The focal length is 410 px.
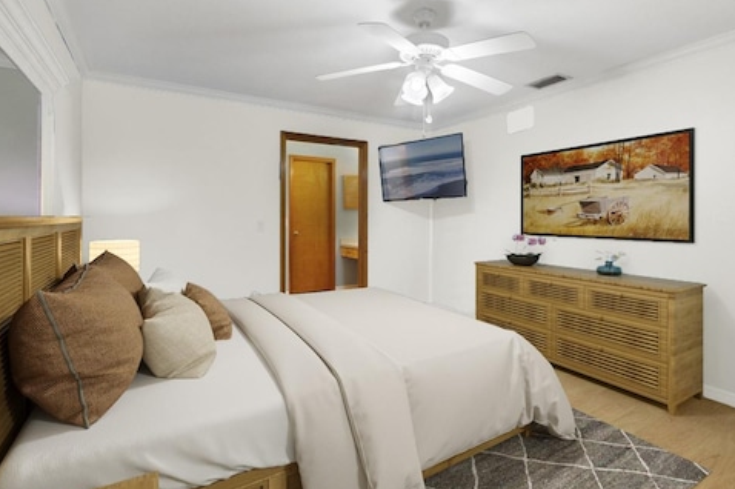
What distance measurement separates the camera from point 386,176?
4.77 metres

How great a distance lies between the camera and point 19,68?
6.49 ft

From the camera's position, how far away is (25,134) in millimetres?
2112

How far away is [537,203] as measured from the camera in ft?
12.7

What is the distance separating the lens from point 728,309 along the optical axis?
102 inches

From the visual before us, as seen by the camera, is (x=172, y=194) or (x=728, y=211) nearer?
(x=728, y=211)

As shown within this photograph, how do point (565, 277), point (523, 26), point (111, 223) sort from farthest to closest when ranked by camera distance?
1. point (111, 223)
2. point (565, 277)
3. point (523, 26)

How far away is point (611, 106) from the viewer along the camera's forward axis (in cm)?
317

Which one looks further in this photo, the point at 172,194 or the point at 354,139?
the point at 354,139

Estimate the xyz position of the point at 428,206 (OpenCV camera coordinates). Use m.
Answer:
(0.82, -0.51, 5.29)

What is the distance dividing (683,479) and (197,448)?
2.17 m

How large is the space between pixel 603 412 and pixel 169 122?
13.6ft

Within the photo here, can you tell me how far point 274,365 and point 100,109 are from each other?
309cm

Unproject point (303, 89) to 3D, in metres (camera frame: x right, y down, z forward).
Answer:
(-0.59, -1.47, 3.84)

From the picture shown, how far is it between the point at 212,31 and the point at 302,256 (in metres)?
3.68

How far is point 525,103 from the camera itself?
3951 millimetres

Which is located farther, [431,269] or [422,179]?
[431,269]

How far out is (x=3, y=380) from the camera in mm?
1370

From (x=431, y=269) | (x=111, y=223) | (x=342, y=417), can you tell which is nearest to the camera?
(x=342, y=417)

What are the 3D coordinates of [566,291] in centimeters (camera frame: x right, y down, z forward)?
(157, 36, 311)

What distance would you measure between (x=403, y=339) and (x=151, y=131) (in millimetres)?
3047

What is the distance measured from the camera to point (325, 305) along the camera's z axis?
2963 mm

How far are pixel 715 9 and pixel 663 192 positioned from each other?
4.07ft
